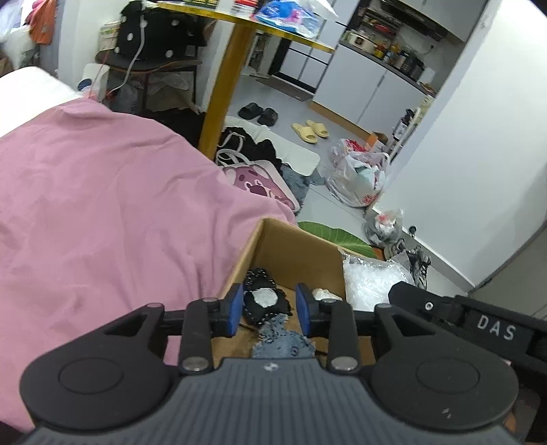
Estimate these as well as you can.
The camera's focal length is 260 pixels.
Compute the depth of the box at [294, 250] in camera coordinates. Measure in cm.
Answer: About 26.3 centimetres.
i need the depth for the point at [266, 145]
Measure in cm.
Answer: About 120.0 centimetres.
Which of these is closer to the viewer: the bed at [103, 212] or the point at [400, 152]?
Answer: The bed at [103, 212].
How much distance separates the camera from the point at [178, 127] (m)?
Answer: About 0.986 metres.
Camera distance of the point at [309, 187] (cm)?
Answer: About 128.4 centimetres.
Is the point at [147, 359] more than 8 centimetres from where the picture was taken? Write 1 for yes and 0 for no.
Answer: 0
